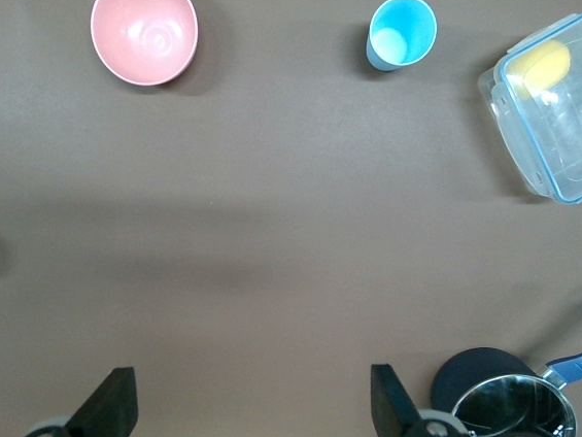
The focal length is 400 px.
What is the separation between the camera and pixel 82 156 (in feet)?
1.849

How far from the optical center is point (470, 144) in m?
0.556

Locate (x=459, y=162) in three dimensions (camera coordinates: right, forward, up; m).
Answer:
(0.235, 0.560, 0.078)

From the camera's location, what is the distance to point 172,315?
1.965ft

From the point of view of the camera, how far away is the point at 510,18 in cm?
53.1

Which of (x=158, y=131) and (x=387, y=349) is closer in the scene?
(x=158, y=131)

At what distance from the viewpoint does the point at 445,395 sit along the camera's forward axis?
1.847 feet

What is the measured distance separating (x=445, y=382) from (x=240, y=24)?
22.84 inches

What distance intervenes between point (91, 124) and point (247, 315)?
35.7 cm

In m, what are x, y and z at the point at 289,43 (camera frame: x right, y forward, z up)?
(-0.002, 0.539, 0.235)

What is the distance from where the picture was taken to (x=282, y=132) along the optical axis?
556mm

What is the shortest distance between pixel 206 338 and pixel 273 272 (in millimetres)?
148

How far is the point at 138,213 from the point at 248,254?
0.171 meters

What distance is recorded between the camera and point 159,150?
0.561 metres

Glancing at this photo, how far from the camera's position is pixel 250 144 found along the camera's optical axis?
0.559m

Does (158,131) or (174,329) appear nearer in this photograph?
(158,131)

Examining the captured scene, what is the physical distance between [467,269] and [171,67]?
0.500 m

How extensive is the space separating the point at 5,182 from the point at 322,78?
1.584 ft

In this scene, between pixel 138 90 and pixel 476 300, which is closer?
pixel 138 90

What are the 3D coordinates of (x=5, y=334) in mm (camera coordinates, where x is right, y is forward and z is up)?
(-449, 608, -183)

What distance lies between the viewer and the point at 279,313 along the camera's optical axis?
596 millimetres

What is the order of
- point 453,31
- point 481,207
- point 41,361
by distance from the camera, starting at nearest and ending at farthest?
point 453,31 → point 481,207 → point 41,361

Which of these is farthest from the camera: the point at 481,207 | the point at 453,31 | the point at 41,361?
the point at 41,361
